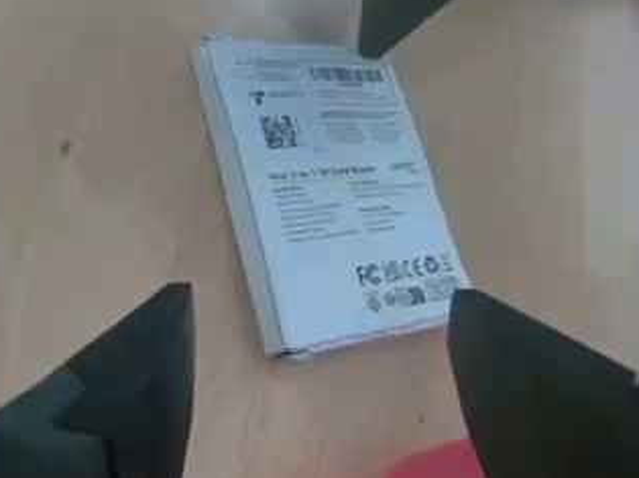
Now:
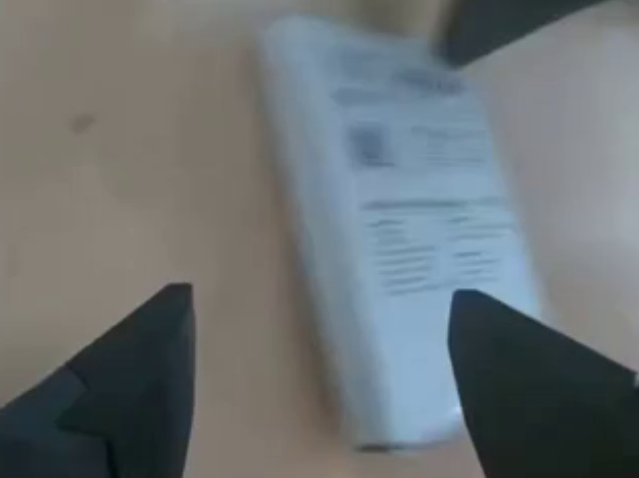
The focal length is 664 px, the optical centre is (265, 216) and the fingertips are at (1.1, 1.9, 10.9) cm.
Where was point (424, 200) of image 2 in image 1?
[329, 169]
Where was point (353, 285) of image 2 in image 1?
[262, 238]
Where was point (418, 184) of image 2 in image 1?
[324, 157]
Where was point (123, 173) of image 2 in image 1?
[93, 178]
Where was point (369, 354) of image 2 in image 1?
[275, 287]
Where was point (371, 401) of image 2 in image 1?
[276, 321]
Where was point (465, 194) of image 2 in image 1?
[373, 162]
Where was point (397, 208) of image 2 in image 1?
[301, 177]
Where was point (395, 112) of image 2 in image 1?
[306, 103]
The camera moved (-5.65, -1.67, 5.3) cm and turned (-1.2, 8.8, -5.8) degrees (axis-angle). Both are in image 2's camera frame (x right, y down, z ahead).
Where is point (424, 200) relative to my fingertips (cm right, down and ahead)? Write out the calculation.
Same point in image 1: (329, 169)
Lens distortion: small
Without the rotation = (329, 169) rotated by (1.2, -8.8, 5.8) degrees = (232, 157)
Disparity in x = 232 - 424 = -192 px
Pixels from centre = 232 - 265 = -33 px
Depth = (focal length * move right - pixels from centre * move ahead) / disparity = (664 * (-5.65) - (-33) * 5.3) / (-192) = (-3751.6 - (-174.9)) / (-192) = -3576.7 / (-192) = 18.6 cm
Right of the camera = (x - centre x) * depth / focal length = (424 - 265) * 18.6 / 664 = 4.5 cm
Down from the camera = (y - centre y) * depth / focal length = (200 - 216) * 18.6 / 664 = -0.4 cm
From the fingertips = (right, down, depth) - fingertips = (4.5, -0.4, 18.6) - (1.1, 1.9, 10.9) = (3.4, -2.3, 7.7) cm
If I closed now, would that point be between the fingertips? no
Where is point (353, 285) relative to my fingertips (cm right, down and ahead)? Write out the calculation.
Same point in image 1: (262, 238)
Lens distortion: small
Without the rotation = (262, 238) rotated by (1.2, -8.8, 5.8) degrees = (158, 219)
Disparity in x = 158 - 353 = -195 px
Pixels from centre = 158 - 265 = -107 px
Depth = (focal length * move right - pixels from centre * move ahead) / disparity = (664 * (-5.65) - (-107) * 5.3) / (-195) = (-3751.6 - (-567.1)) / (-195) = -3184.5 / (-195) = 16.3 cm
Right of the camera = (x - centre x) * depth / focal length = (353 - 265) * 16.3 / 664 = 2.2 cm
Down from the camera = (y - centre y) * depth / focal length = (285 - 216) * 16.3 / 664 = 1.7 cm
From the fingertips = (right, down, depth) - fingertips = (2.2, 1.7, 16.3) - (1.1, 1.9, 10.9) = (1.1, -0.2, 5.4) cm
If I closed now, would that point be between the fingertips? no
